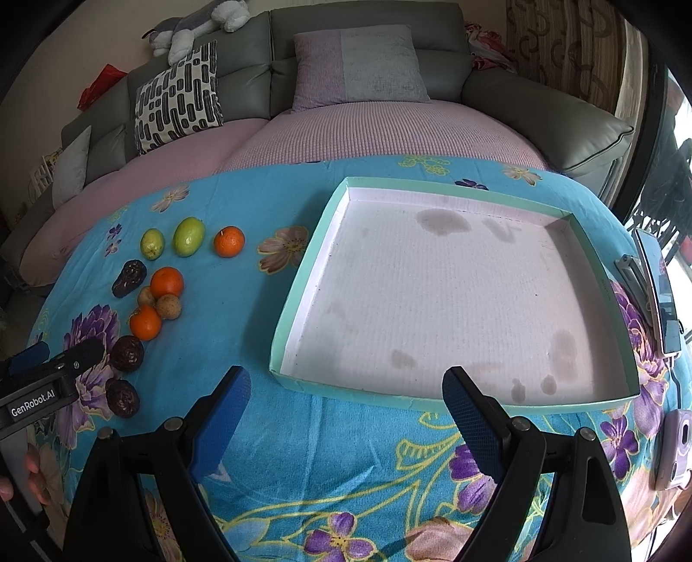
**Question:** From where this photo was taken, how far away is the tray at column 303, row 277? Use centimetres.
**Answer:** Estimated at 20 cm.

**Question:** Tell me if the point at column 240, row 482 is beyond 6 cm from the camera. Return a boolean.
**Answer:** True

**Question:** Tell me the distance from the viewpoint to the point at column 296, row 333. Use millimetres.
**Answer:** 192 mm.

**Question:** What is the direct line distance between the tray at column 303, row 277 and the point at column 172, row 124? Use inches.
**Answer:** Around 36 in, point to point.

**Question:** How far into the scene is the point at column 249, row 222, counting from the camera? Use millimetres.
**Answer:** It's 300 mm away.

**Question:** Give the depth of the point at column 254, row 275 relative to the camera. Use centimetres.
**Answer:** Roughly 25 cm.

